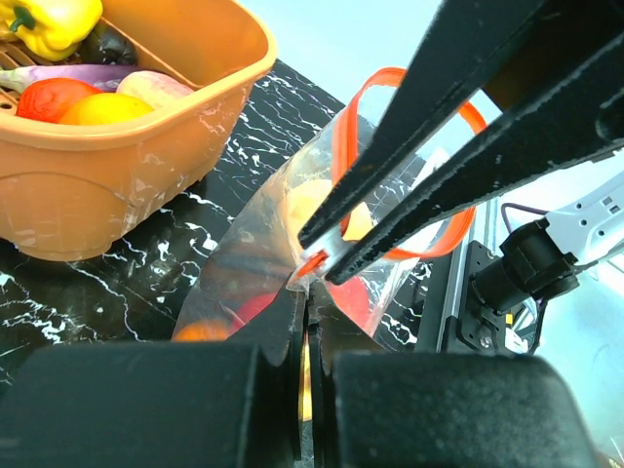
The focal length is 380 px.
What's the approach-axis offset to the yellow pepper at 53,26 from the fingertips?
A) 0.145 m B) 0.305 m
B
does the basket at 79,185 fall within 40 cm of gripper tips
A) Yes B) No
A
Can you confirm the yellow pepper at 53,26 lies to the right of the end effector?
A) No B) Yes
A
